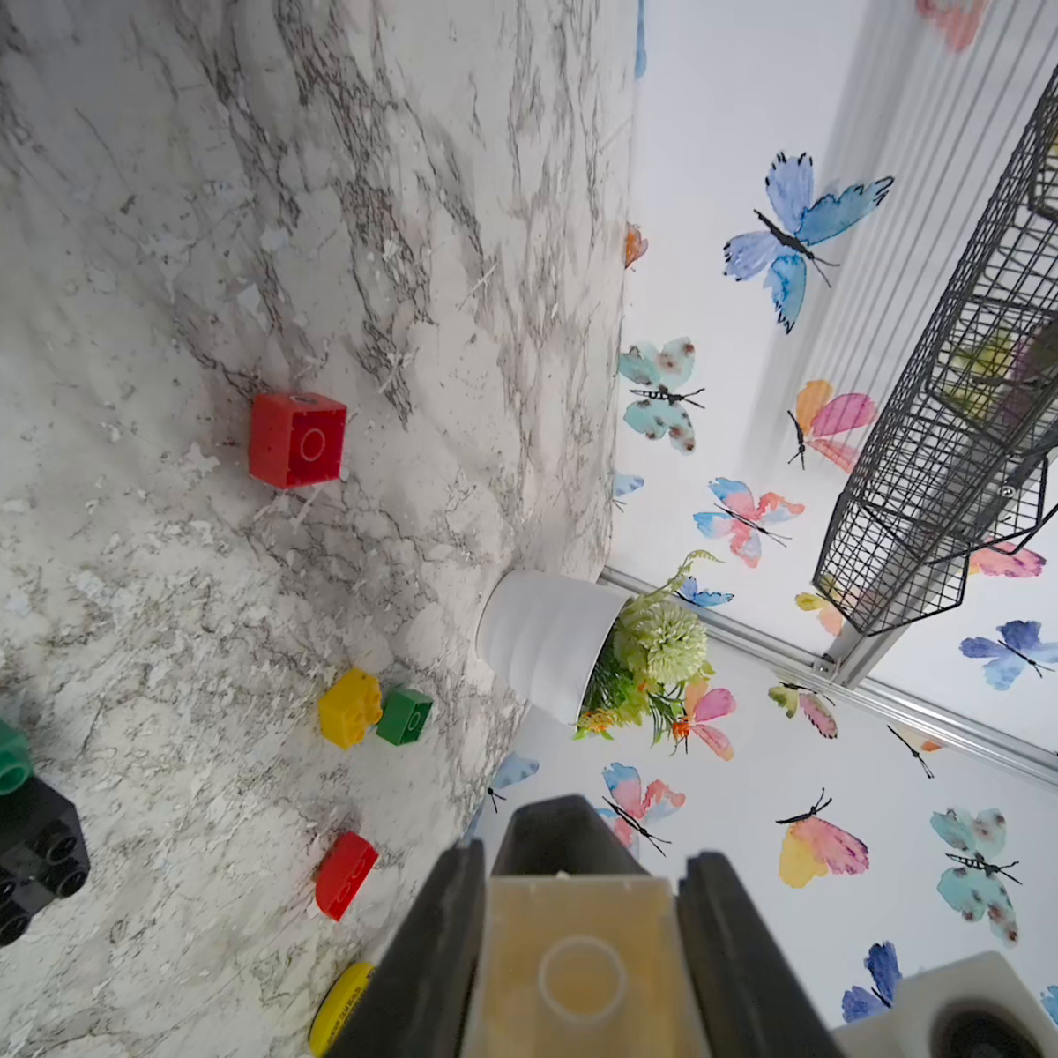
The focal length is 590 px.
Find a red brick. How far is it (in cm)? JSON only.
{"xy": [298, 439], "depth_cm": 24.2}
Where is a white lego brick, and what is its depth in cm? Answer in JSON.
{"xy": [575, 979], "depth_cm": 6.5}
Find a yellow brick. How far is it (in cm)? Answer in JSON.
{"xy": [347, 705], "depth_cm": 35.4}
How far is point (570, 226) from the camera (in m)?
0.440
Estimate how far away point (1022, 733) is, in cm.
78.6
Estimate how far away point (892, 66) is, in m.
0.385
